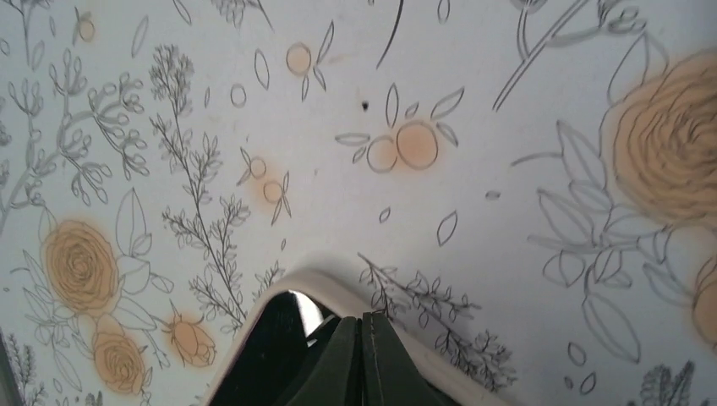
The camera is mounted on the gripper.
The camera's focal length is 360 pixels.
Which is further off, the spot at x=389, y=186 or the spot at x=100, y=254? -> The spot at x=100, y=254
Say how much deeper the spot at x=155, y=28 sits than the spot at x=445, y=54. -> Roughly 23 mm
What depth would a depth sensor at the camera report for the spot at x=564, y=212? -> Roughly 91 mm
